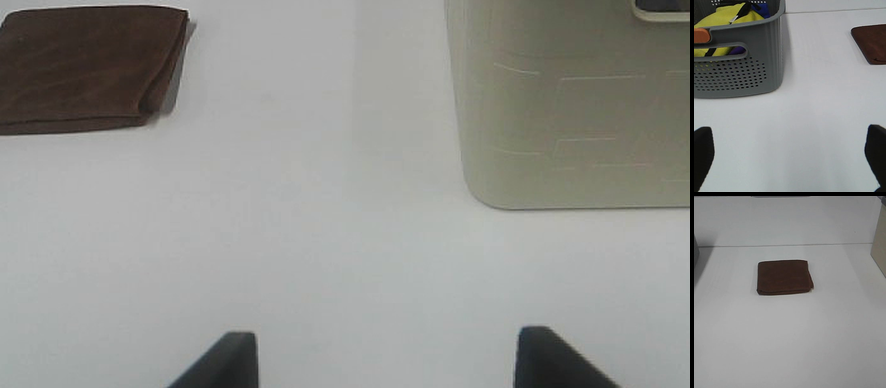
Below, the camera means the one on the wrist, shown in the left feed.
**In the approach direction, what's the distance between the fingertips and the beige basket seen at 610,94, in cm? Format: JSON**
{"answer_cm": 26.2}

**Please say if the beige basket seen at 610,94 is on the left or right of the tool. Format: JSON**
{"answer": "right"}

